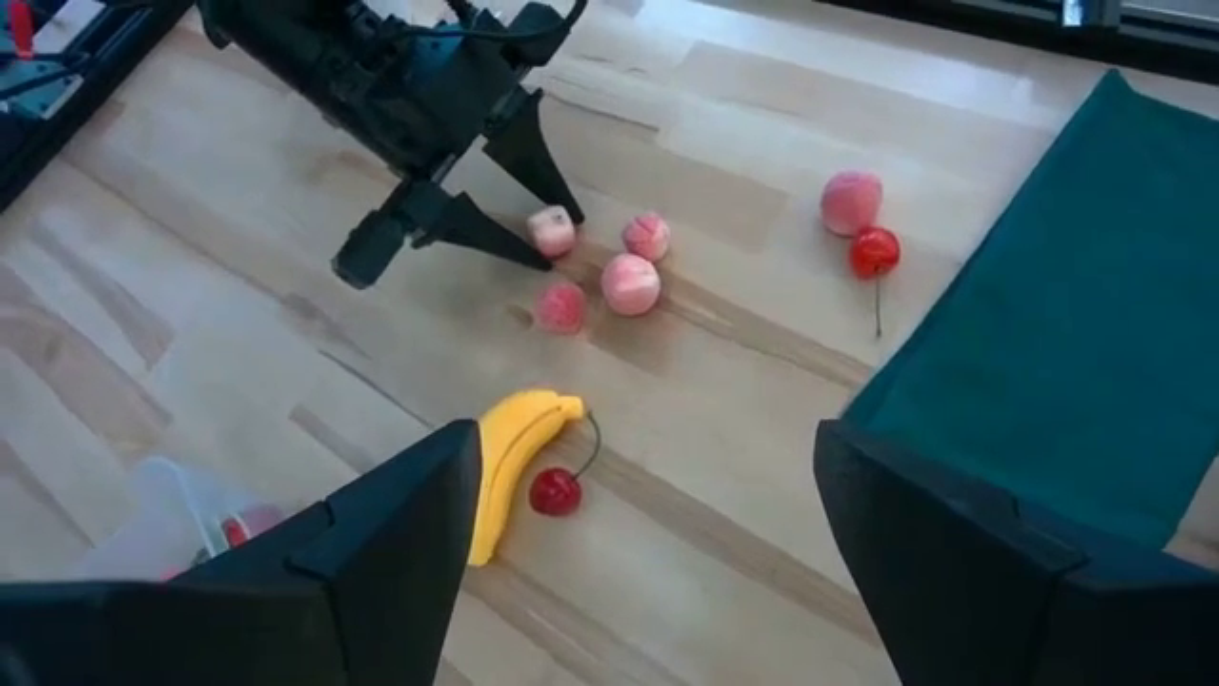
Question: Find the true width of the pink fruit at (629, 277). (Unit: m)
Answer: 0.031m

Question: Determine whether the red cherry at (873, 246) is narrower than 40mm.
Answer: yep

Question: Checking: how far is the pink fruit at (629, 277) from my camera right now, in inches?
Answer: 13.0in

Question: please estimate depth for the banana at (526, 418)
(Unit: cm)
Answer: 31.5cm

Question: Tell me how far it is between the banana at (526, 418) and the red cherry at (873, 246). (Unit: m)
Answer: 0.195m

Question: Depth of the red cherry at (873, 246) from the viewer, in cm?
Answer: 31.1cm

